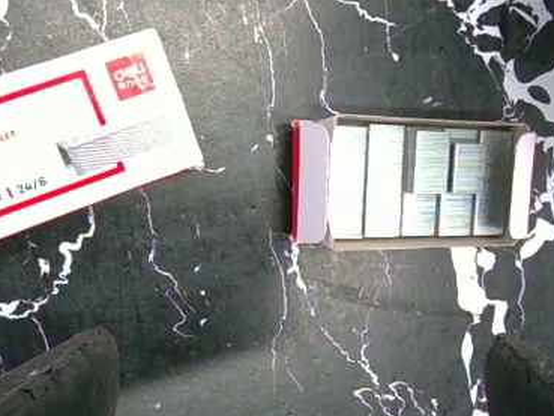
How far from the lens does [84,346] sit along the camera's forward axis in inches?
5.19

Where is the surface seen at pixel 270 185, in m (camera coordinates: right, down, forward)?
(-0.002, -0.006, 0.200)

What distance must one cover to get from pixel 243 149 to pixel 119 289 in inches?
2.17

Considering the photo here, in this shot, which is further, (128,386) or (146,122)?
(128,386)

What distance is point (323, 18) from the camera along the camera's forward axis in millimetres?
199

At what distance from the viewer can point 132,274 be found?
192 millimetres

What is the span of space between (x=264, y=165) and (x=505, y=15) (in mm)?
95

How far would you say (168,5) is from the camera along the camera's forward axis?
0.186 meters

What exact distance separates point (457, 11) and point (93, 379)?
157mm

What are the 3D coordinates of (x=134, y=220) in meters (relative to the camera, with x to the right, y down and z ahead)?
(-0.041, 0.004, 0.190)

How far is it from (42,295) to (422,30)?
0.459 ft

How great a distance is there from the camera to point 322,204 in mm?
192

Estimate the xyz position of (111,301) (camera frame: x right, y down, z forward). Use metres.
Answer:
(-0.048, 0.027, 0.191)

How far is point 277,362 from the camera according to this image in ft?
0.680

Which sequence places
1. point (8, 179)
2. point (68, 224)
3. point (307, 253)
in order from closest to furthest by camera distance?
point (8, 179)
point (68, 224)
point (307, 253)

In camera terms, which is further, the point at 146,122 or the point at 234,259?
the point at 234,259

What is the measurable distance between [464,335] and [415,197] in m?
0.058

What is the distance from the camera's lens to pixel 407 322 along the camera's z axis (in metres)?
0.219

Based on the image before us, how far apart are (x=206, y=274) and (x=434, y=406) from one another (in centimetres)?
9.8

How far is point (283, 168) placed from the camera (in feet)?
0.658

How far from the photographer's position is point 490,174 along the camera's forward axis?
0.211m

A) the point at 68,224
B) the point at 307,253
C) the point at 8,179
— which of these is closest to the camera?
the point at 8,179

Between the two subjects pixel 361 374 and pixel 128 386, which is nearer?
pixel 128 386
